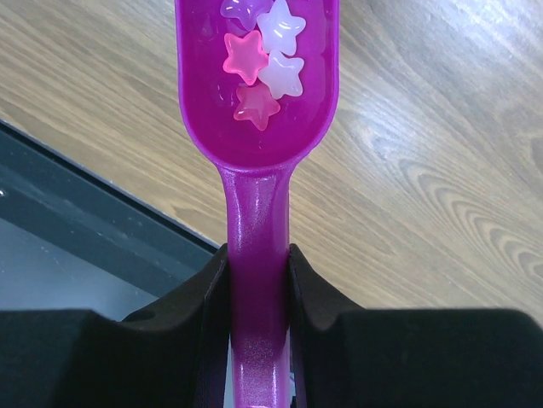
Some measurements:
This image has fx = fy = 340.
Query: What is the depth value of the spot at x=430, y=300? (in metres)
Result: Relative to the camera, the spot at x=430, y=300 sits at a depth of 0.353 metres.
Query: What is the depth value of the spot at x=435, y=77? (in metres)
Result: Relative to the camera, the spot at x=435, y=77 sits at a depth of 0.213 metres.
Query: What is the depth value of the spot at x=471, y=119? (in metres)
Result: Relative to the camera, the spot at x=471, y=119 sits at a depth of 0.225 metres.
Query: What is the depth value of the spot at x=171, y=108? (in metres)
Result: Relative to the camera, the spot at x=171, y=108 sits at a depth of 0.257 metres.
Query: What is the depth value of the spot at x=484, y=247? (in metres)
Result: Relative to the camera, the spot at x=484, y=247 sits at a depth of 0.295 metres.
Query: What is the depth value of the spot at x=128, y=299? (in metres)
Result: Relative to the camera, the spot at x=128, y=299 sits at a depth of 0.444 metres.
